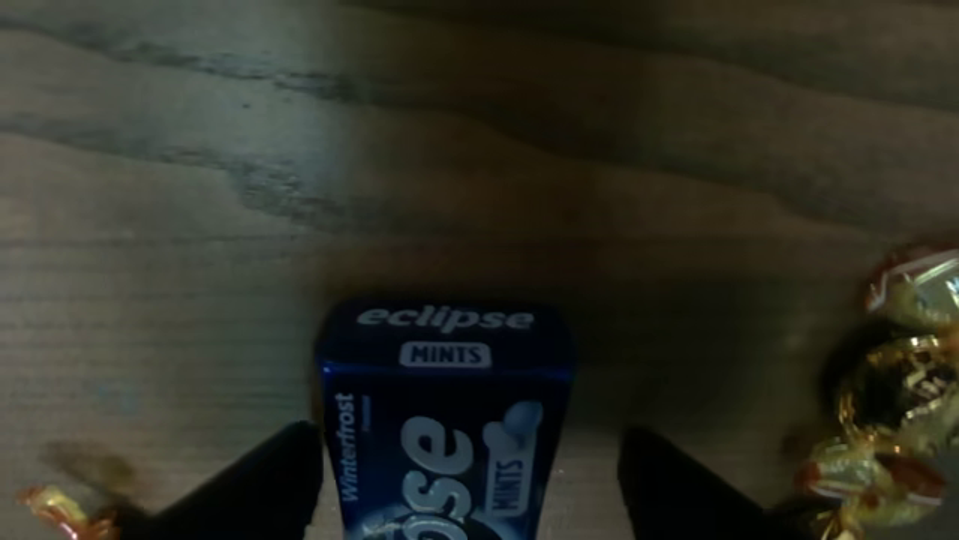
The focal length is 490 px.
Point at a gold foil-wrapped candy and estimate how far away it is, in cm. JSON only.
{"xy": [896, 402], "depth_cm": 8.8}
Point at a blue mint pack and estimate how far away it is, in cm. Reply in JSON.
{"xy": [447, 374], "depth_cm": 6.9}
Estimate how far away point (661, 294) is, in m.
0.092
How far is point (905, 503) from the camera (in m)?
0.099
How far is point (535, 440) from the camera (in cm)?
7.3
